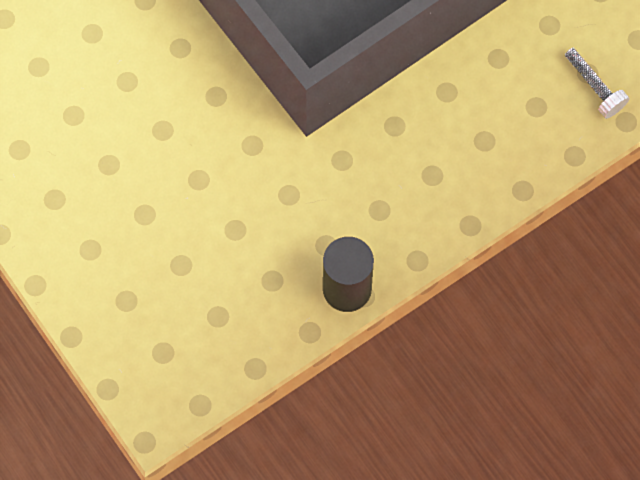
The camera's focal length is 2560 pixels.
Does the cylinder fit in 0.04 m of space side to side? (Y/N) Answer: Y
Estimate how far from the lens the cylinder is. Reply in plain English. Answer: By my estimate, the cylinder is 1.48 m from the camera.
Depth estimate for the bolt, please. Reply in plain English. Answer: The range from the camera to the bolt is 1.56 m.
